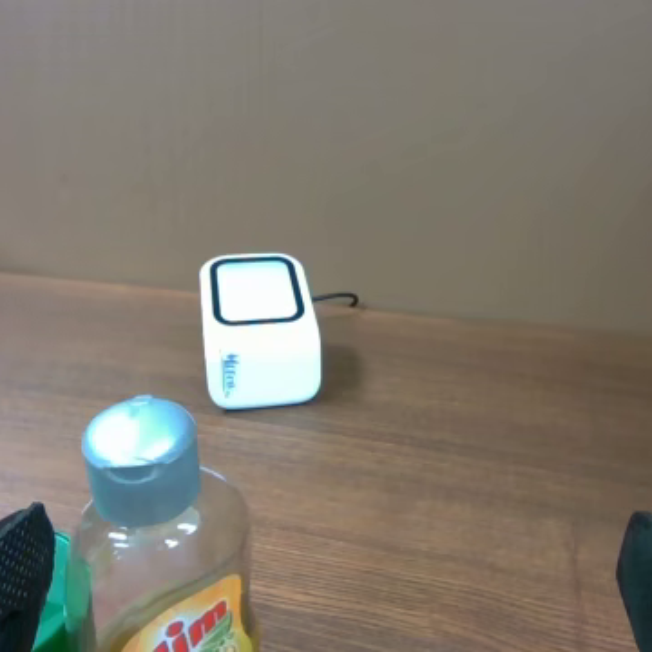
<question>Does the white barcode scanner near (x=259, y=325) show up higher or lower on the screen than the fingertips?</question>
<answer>Higher.</answer>
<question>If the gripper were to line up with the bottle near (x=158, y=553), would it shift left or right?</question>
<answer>Left.</answer>
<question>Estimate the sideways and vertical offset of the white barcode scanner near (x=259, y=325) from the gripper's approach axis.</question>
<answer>Left by 0.063 metres, then down by 0.122 metres.</answer>
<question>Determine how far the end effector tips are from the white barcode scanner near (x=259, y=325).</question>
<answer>About 0.376 metres.</answer>
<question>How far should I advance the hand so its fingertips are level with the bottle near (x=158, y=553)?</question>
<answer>About 0.054 metres.</answer>
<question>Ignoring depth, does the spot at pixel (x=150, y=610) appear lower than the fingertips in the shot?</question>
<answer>Yes.</answer>
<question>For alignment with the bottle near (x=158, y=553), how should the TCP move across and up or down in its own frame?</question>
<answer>Left by 0.051 metres, then down by 0.059 metres.</answer>
